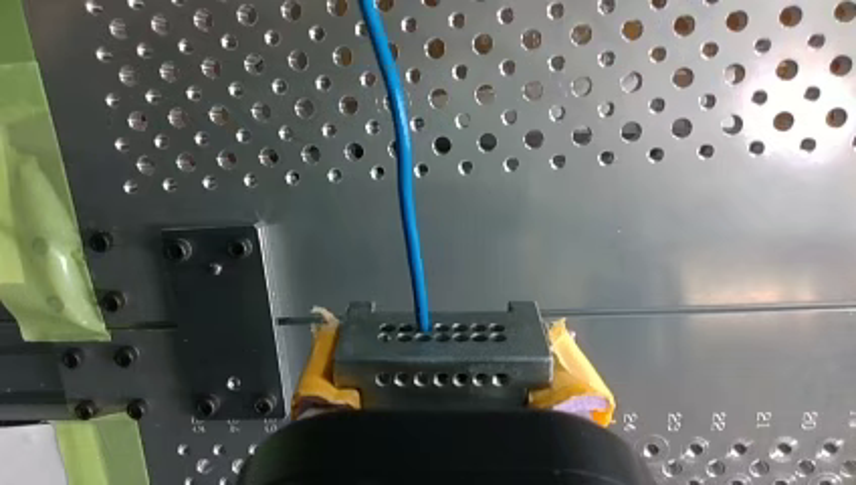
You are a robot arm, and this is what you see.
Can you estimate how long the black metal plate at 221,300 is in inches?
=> 3.8 in
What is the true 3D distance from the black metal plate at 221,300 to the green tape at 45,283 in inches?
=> 3.6 in
